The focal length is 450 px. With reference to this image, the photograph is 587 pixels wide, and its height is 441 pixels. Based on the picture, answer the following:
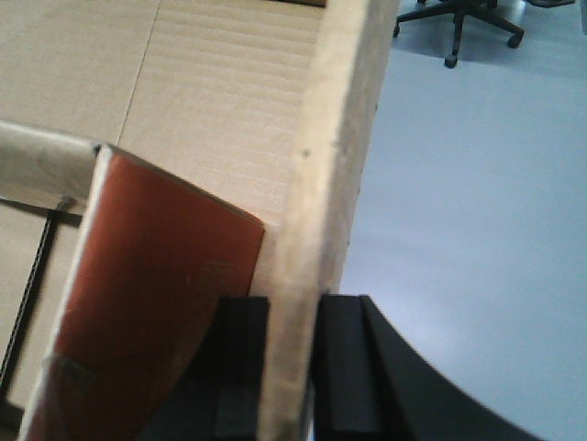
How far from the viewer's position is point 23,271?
277 millimetres

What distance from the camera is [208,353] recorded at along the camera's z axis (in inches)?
3.53

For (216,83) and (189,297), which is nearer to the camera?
(189,297)

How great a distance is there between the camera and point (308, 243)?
0.103 m

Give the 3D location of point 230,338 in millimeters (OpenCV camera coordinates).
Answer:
(-13, 27, 93)

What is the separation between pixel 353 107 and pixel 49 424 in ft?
0.391

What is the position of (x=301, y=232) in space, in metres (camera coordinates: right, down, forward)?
(0.002, 0.006, 0.104)

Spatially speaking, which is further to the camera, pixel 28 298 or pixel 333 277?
pixel 28 298

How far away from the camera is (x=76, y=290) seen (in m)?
0.125

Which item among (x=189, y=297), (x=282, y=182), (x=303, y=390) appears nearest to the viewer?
(x=303, y=390)

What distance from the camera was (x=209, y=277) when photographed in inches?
7.96

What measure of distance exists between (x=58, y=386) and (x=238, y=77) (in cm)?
21.8

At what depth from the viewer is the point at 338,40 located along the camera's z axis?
0.113 metres

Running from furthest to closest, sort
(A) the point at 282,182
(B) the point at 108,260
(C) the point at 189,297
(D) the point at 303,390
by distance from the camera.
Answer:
(A) the point at 282,182
(C) the point at 189,297
(B) the point at 108,260
(D) the point at 303,390

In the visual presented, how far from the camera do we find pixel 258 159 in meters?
0.279

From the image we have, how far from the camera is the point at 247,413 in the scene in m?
0.075

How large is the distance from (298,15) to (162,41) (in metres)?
0.094

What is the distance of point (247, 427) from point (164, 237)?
9.6 cm

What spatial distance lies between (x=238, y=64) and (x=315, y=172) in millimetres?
214

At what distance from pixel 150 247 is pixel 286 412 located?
7.9 centimetres

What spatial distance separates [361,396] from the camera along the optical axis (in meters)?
0.083

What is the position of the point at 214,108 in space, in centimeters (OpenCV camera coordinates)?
(-5.2, -6.2, 29.2)

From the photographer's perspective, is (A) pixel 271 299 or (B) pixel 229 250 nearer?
(A) pixel 271 299
